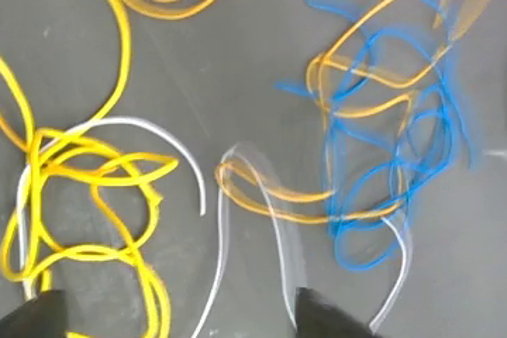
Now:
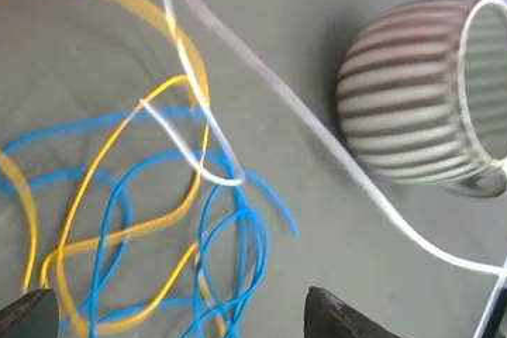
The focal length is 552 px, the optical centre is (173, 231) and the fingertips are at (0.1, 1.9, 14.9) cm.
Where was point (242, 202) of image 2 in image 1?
[445, 111]
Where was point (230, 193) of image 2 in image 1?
[439, 99]
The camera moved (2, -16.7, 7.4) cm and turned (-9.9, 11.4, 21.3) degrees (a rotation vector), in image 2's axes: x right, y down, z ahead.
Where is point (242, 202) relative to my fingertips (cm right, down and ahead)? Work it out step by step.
Same point in image 1: (445, 111)
Lens distortion: small
With the camera's turn undone = (445, 111) rotated by (9.9, -11.4, -21.3) degrees = (257, -53)
Parallax in y = -53 - 202 = -255 px
Pixels from centre = -53 - 231 = -284 px
Depth = (focal length · move down - pixels from centre · move ahead) / parallax = (552 · (-16.7) - (-284) · 7.4) / (-255) = (-9218.4 - (-2101.6)) / (-255) = -7116.8 / (-255) = 27.9 cm
Right of the camera = (x - centre x) · depth / focal length = (242 - 173) · 27.9 / 552 = 3.5 cm
Down from the camera = (y - centre y) · depth / focal length = (202 - 231) · 27.9 / 552 = -1.5 cm
Offset = (right, down, depth) - fingertips = (3.5, -1.5, 27.9) - (0.1, 1.9, 14.9) = (3.4, -3.4, 13.0) cm
Would the fingertips close on that exact spot? no
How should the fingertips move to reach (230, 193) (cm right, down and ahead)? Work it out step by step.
Same point in image 1: (439, 99)
Lens distortion: small
With the camera's turn undone = (439, 99) rotated by (9.9, -11.4, -21.3) degrees = (248, -64)
Parallax in y = -64 - 193 = -257 px
Pixels from centre = -64 - 231 = -295 px
Depth = (focal length · move down - pixels from centre · move ahead) / parallax = (552 · (-16.7) - (-295) · 7.4) / (-257) = (-9218.4 - (-2183)) / (-257) = -7035.4 / (-257) = 27.4 cm
Right of the camera = (x - centre x) · depth / focal length = (230 - 173) · 27.4 / 552 = 2.8 cm
Down from the camera = (y - centre y) · depth / focal length = (193 - 231) · 27.4 / 552 = -1.9 cm
Offset = (right, down, depth) - fingertips = (2.8, -1.9, 27.4) - (0.1, 1.9, 14.9) = (2.7, -3.8, 12.5) cm
Would the fingertips close on that exact spot? no
